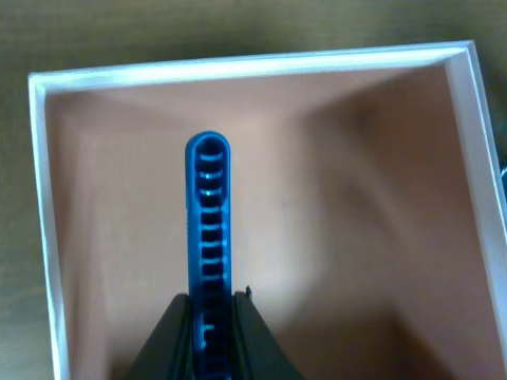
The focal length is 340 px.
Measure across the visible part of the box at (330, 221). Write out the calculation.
Real size ≈ 19.5 cm
Opposite edges: (42, 241), (505, 209)
Size in pixels = sqrt((505 - 42)^2 + (241 - 209)^2) = 464 px
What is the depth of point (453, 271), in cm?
17.6
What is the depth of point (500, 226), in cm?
15.1
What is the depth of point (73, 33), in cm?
22.6
